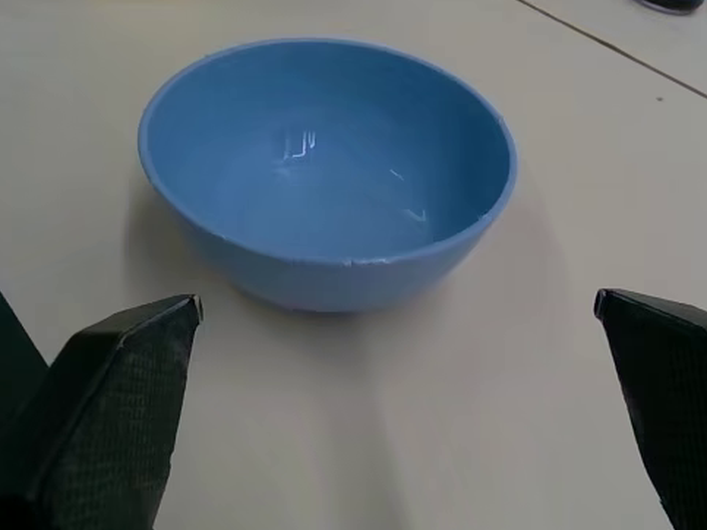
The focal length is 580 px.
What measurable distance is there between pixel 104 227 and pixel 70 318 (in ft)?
0.17

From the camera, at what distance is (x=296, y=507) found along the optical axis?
0.575 ft

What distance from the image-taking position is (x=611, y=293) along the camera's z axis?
0.325ft

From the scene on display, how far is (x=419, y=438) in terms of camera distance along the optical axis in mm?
195

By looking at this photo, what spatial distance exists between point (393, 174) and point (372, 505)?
0.481 ft

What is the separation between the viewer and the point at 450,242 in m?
0.18

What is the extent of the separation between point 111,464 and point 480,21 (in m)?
0.43

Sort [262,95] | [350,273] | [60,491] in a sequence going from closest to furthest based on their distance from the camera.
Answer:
[60,491]
[350,273]
[262,95]

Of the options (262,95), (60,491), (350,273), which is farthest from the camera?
(262,95)

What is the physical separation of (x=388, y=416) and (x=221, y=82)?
0.488 ft

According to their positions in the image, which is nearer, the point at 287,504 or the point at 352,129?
the point at 287,504

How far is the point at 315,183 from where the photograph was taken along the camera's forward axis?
262 millimetres

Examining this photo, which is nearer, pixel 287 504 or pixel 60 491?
pixel 60 491

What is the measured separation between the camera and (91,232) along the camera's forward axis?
248mm

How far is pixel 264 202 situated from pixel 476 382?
0.12m

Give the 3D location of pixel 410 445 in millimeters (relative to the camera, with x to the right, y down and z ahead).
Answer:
(19, 61, 193)

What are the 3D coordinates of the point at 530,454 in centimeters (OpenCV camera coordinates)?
(6.1, 6.5, 19.3)

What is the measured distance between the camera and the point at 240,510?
17.3cm

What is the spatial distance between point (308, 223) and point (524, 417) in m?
0.12

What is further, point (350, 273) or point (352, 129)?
point (352, 129)

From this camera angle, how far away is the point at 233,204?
0.24 metres

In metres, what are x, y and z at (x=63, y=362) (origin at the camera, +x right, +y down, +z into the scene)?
(-0.036, 0.012, 0.074)

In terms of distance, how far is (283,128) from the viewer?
10.33 inches
